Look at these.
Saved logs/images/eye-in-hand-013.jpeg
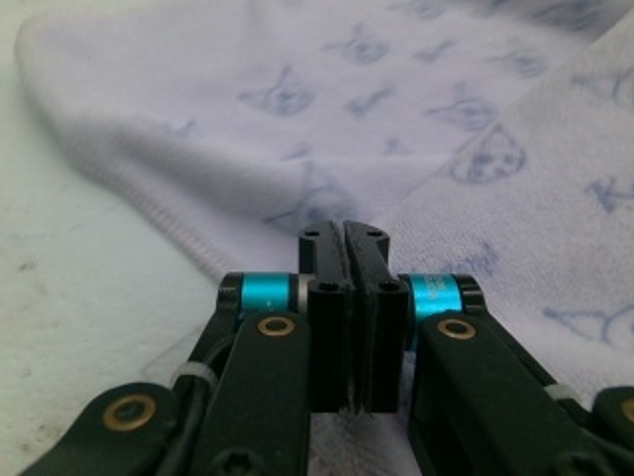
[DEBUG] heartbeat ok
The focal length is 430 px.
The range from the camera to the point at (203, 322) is 13 cm.
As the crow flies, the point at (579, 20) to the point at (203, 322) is 25 cm.
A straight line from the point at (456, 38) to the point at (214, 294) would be 18 cm long.
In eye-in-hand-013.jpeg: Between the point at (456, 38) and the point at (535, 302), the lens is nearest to the point at (535, 302).
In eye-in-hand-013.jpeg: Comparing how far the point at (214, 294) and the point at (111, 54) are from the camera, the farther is the point at (111, 54).
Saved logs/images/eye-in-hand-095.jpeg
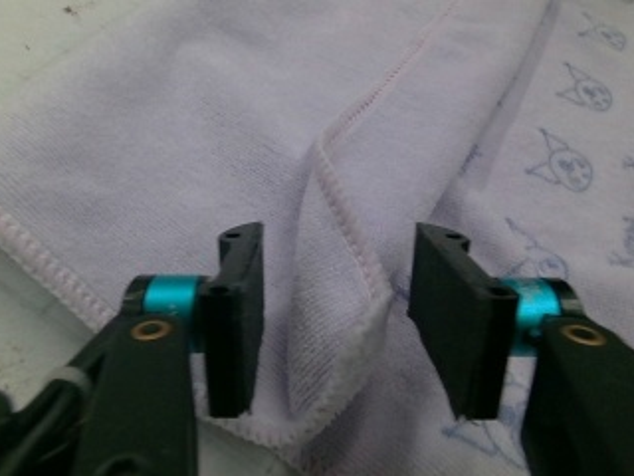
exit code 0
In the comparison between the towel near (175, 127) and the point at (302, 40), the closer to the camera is the towel near (175, 127).
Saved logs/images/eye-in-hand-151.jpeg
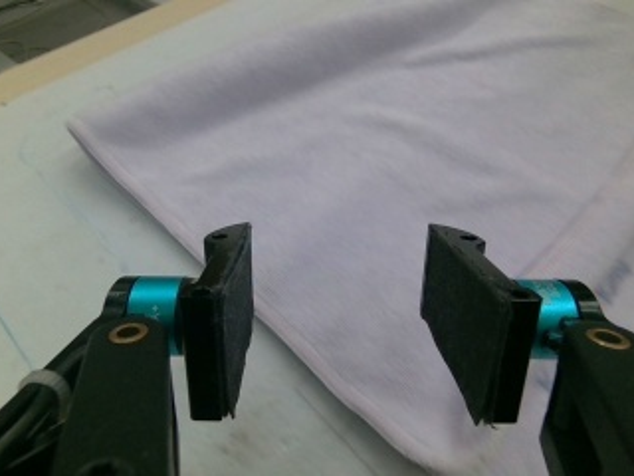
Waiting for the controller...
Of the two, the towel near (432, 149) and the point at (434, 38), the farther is the point at (434, 38).
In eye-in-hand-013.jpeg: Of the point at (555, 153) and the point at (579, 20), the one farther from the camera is the point at (579, 20).
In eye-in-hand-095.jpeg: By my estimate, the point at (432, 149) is 15 cm from the camera.
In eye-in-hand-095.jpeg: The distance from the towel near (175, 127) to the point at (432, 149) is 9 cm.
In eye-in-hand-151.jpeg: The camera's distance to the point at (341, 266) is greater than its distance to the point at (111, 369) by 14 cm.
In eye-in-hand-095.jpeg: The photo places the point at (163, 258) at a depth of 11 cm.
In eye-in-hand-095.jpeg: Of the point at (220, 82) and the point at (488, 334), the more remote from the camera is the point at (220, 82).
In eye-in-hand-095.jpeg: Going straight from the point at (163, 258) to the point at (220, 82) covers 8 cm.
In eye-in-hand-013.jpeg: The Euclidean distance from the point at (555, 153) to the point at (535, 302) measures 6 cm.
